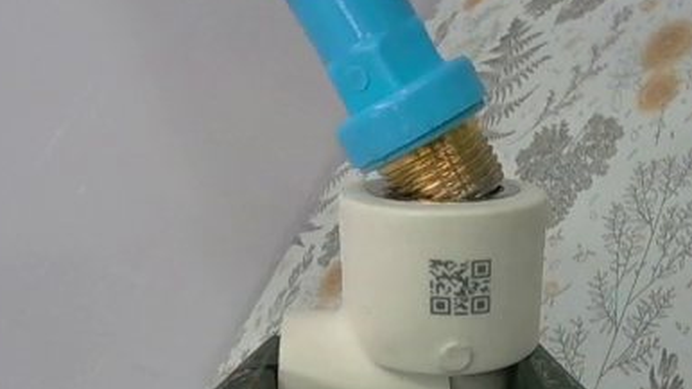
To push the QR code out of the shot without it ever being centred, should the camera turn left or right? Answer in JSON.
Answer:
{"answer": "left"}
To get the QR code more centred, should the arm rotate the camera a bit left? Answer in JSON.
Answer:
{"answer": "no"}
